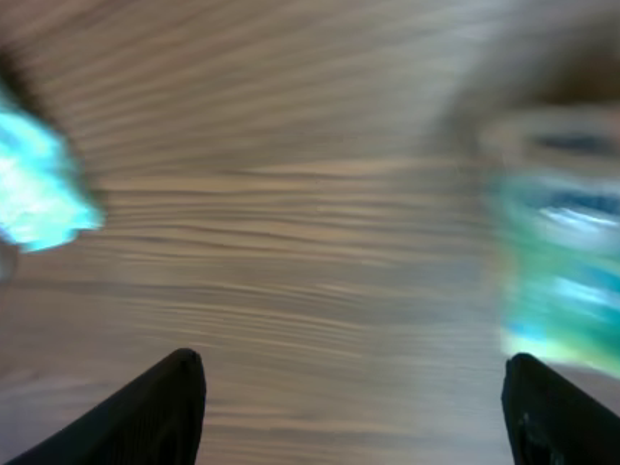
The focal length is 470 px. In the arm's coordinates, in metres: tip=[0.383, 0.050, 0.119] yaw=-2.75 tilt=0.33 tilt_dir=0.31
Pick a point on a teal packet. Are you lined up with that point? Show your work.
Teal packet: pixel (590, 192)
Spot straight below the gripper: (453, 176)
Offset right in the image: about 0.049 m
Offset up in the image: about 0.013 m (measured parallel to the ground, though from here the point appears below the landing spot)
Image right, in the arm's axes = (cos(yaw), sin(yaw)) = (cos(-2.75), sin(-2.75)) = (-0.924, -0.382)
Image up, in the arm's axes = (-sin(yaw), cos(yaw)) = (0.382, -0.924)
Move = offset right * image right + offset up * image up = 0.049 * (-0.924, -0.382) + 0.013 * (0.382, -0.924) = (-0.040, -0.031) m
Target = tip + move = (0.383, 0.050) + (-0.040, -0.031) = (0.343, 0.019) m
Distance to move = sqrt((-0.040)^2 + (-0.031)^2) = 0.051 m
Lined up (within 0.02 m)? 0.051 >= 0.02, so no
